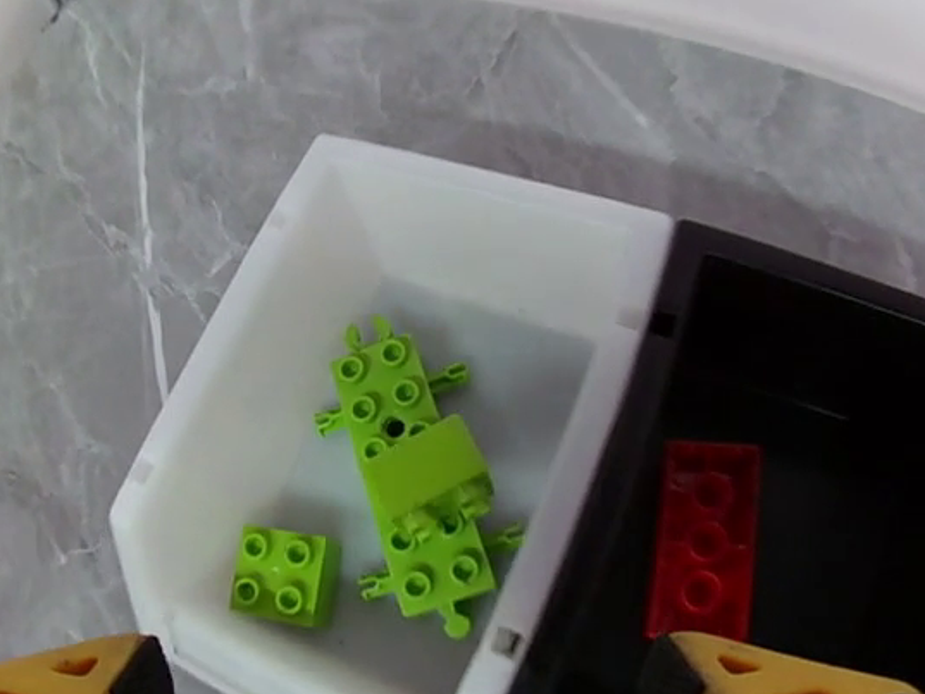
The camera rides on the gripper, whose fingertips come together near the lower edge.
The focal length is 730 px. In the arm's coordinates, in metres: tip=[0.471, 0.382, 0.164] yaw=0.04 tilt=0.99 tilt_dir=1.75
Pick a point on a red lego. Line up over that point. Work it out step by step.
Red lego: at (708, 503)
Going straight down, the gripper lands at: (480, 674)
Error right in the picture ≈ 0.069 m
Error up in the picture ≈ 0.047 m
Picture right, in the arm's axes = (cos(yaw), sin(yaw)) = (cos(0.04), sin(0.04)) = (0.999, 0.040)
Picture up, in the arm's axes = (-sin(yaw), cos(yaw)) = (-0.040, 0.999)
Move = error right × picture right + error up × picture up = 0.069 × (0.999, 0.040) + 0.047 × (-0.040, 0.999) = (0.067, 0.050) m
New position = tip + move = (0.471, 0.382) + (0.067, 0.050) = (0.538, 0.432) m
Distance to move = √(0.067² + 0.050²) = 0.084 m
Lined up to begin with (within 0.02 m)? 0.084 ≥ 0.02, so no
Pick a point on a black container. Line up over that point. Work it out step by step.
Black container: at (870, 391)
Going straight down, the gripper lands at: (480, 674)
Error right in the picture ≈ 0.132 m
Error up in the picture ≈ 0.073 m
Picture right, in the arm's axes = (cos(yaw), sin(yaw)) = (cos(0.04), sin(0.04)) = (0.999, 0.040)
Picture up, in the arm's axes = (-sin(yaw), cos(yaw)) = (-0.040, 0.999)
Move = error right × picture right + error up × picture up = 0.132 × (0.999, 0.040) + 0.073 × (-0.040, 0.999) = (0.129, 0.078) m
New position = tip + move = (0.471, 0.382) + (0.129, 0.078) = (0.600, 0.460) m
Distance to move = √(0.129² + 0.078²) = 0.151 m
Lined up to begin with (within 0.02 m)? 0.151 ≥ 0.02, so no
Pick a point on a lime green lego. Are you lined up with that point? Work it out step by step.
Lime green lego: at (286, 569)
Going straight down, the gripper lands at: (480, 674)
Error right in the picture ≈ -0.072 m
Error up in the picture ≈ 0.037 m
Picture right, in the arm's axes = (cos(yaw), sin(yaw)) = (cos(0.04), sin(0.04)) = (0.999, 0.040)
Picture up, in the arm's axes = (-sin(yaw), cos(yaw)) = (-0.040, 0.999)
Move = error right × picture right + error up × picture up = -0.072 × (0.999, 0.040) + 0.037 × (-0.040, 0.999) = (-0.073, 0.034) m
New position = tip + move = (0.471, 0.382) + (-0.073, 0.034) = (0.398, 0.416) m
Distance to move = √((-0.073)² + 0.034²) = 0.081 m
Lined up (within 0.02 m)? 0.081 ≥ 0.02, so no
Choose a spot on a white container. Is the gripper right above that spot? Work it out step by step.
White container: at (517, 278)
Going straight down, the gripper lands at: (480, 674)
Error right in the picture ≈ 0.013 m
Error up in the picture ≈ 0.130 m
Picture right, in the arm's axes = (cos(yaw), sin(yaw)) = (cos(0.04), sin(0.04)) = (0.999, 0.040)
Picture up, in the arm's axes = (-sin(yaw), cos(yaw)) = (-0.040, 0.999)
Move = error right × picture right + error up × picture up = 0.013 × (0.999, 0.040) + 0.130 × (-0.040, 0.999) = (0.008, 0.130) m
New position = tip + move = (0.471, 0.382) + (0.008, 0.130) = (0.479, 0.512) m
Distance to move = √(0.008² + 0.130²) = 0.130 m
Lined up (within 0.02 m)? 0.130 ≥ 0.02, so no
